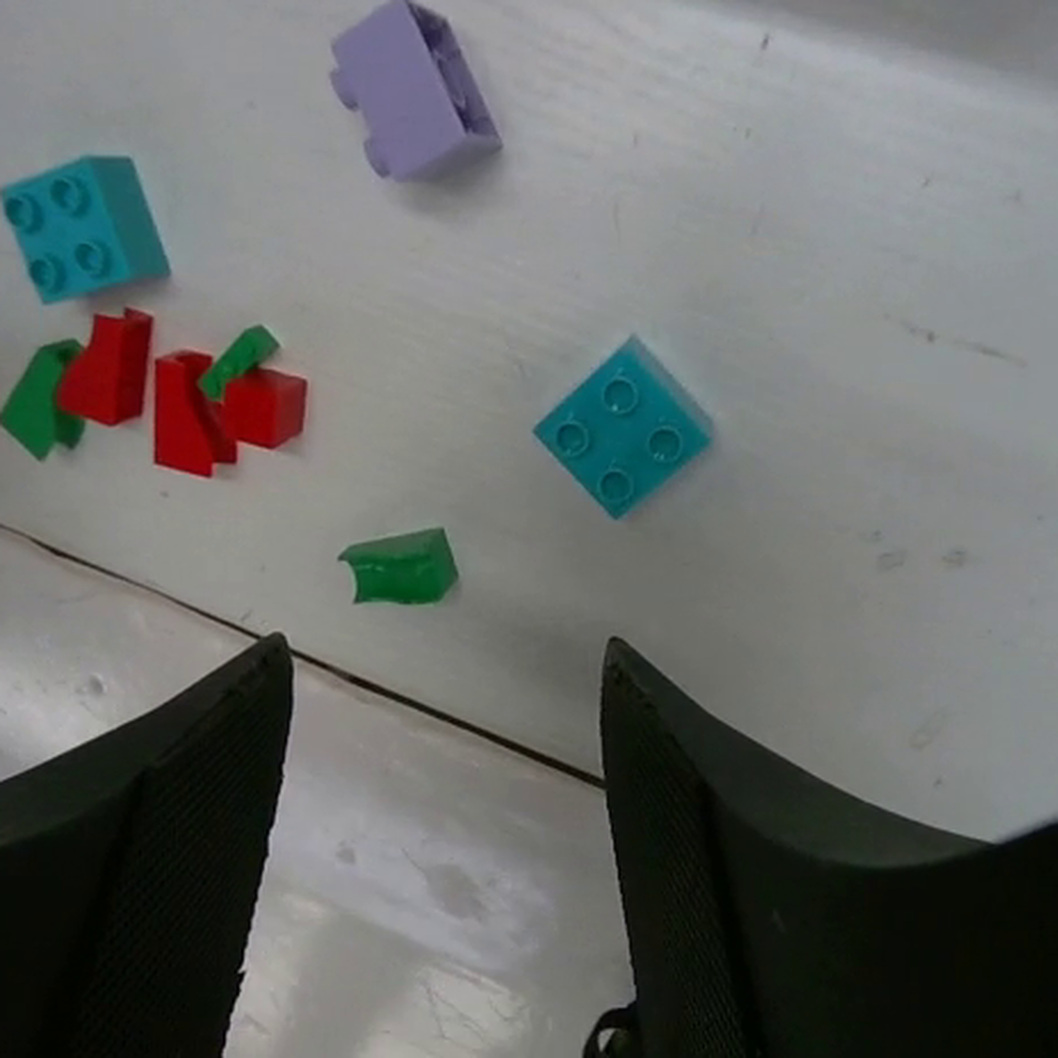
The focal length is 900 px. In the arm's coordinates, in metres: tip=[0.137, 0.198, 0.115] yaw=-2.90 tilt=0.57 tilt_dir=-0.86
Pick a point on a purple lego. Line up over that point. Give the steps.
Purple lego: at (402, 74)
Where the gripper would land: (570, 478)
Offset right in the picture ≈ -0.034 m
Offset up in the picture ≈ 0.097 m
Picture right, in the arm's axes = (cos(yaw), sin(yaw)) = (cos(-2.90), sin(-2.90)) = (-0.971, -0.239)
Picture up, in the arm's axes = (-sin(yaw), cos(yaw)) = (0.239, -0.971)
Move = offset right × picture right + offset up × picture up = -0.034 × (-0.971, -0.239) + 0.097 × (0.239, -0.971) = (0.056, -0.086) m
New position = tip + move = (0.137, 0.198) + (0.056, -0.086) = (0.193, 0.112) m
Distance to move = √(0.056² + (-0.086)²) = 0.103 m
Already lined up (within 0.02 m)? 0.103 ≥ 0.02, so no
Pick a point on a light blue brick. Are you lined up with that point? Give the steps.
Light blue brick: at (630, 427)
Where the gripper would land: (570, 478)
Offset right in the picture ≈ 0.018 m
Offset up in the picture ≈ 0.020 m
Picture right, in the arm's axes = (cos(yaw), sin(yaw)) = (cos(-2.90), sin(-2.90)) = (-0.971, -0.239)
Picture up, in the arm's axes = (-sin(yaw), cos(yaw)) = (0.239, -0.971)
Move = offset right × picture right + offset up × picture up = 0.018 × (-0.971, -0.239) + 0.020 × (0.239, -0.971) = (-0.013, -0.024) m
New position = tip + move = (0.137, 0.198) + (-0.013, -0.024) = (0.124, 0.174) m
Distance to move = √((-0.013)² + (-0.024)²) = 0.027 m
Lined up (within 0.02 m)? 0.027 ≥ 0.02, so no
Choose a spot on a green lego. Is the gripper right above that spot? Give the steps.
Green lego: at (407, 568)
Where the gripper would land: (570, 478)
Offset right in the picture ≈ -0.044 m
Offset up in the picture ≈ -0.028 m
Picture right, in the arm's axes = (cos(yaw), sin(yaw)) = (cos(-2.90), sin(-2.90)) = (-0.971, -0.239)
Picture up, in the arm's axes = (-sin(yaw), cos(yaw)) = (0.239, -0.971)
Move = offset right × picture right + offset up × picture up = -0.044 × (-0.971, -0.239) + (-0.028) × (0.239, -0.971) = (0.036, 0.038) m
New position = tip + move = (0.137, 0.198) + (0.036, 0.038) = (0.173, 0.236) m
Distance to move = √(0.036² + 0.038²) = 0.052 m
Lined up (within 0.02 m)? 0.052 ≥ 0.02, so no
